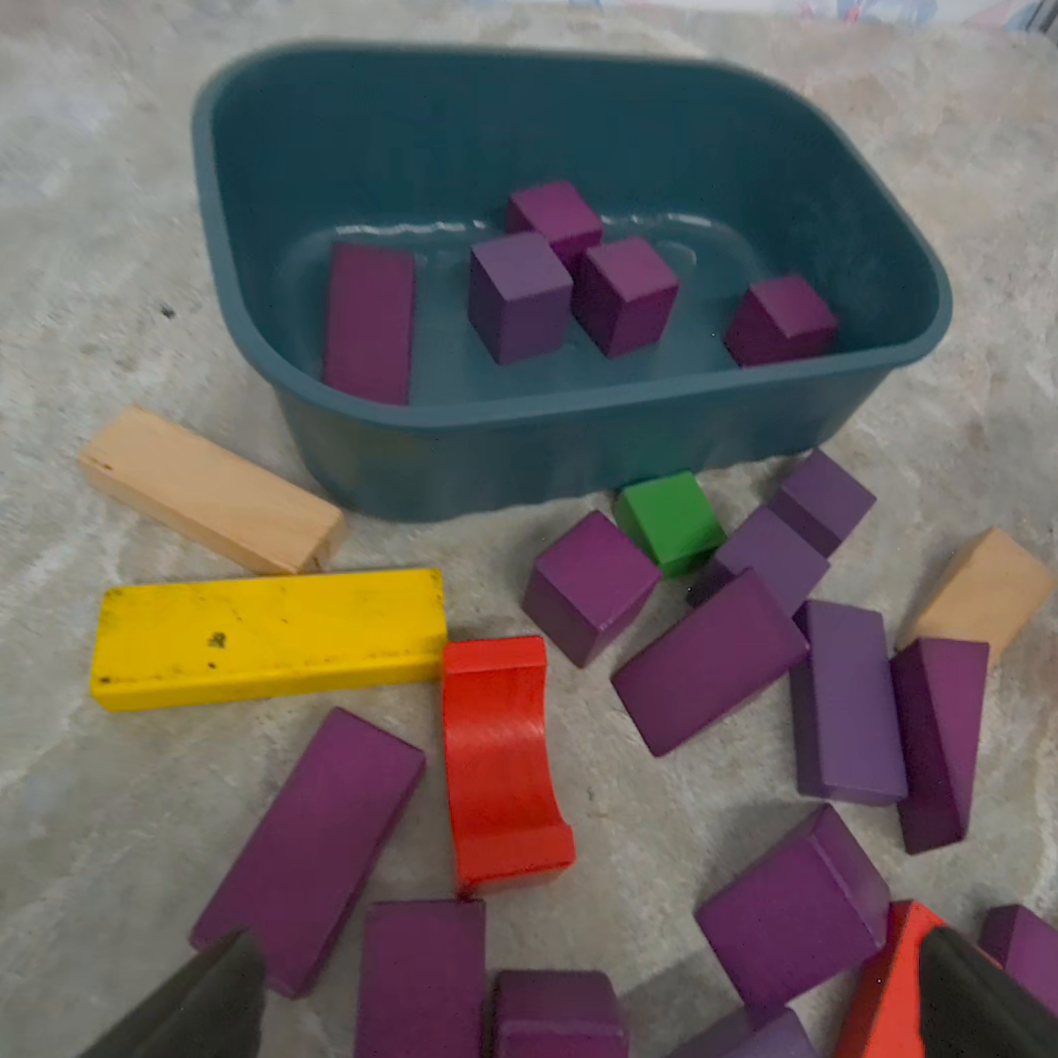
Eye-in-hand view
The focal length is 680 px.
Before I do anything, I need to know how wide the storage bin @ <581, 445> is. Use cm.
Best guess: 16 centimeters.
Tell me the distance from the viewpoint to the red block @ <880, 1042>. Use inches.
That's 7 inches.
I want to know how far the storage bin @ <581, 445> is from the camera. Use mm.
It's roughly 204 millimeters from the lens.
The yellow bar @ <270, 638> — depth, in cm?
Somewhere near 18 centimeters.
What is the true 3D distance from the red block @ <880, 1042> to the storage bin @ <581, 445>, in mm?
That's roughly 169 millimeters.
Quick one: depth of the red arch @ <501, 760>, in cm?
Depth: 19 centimeters.
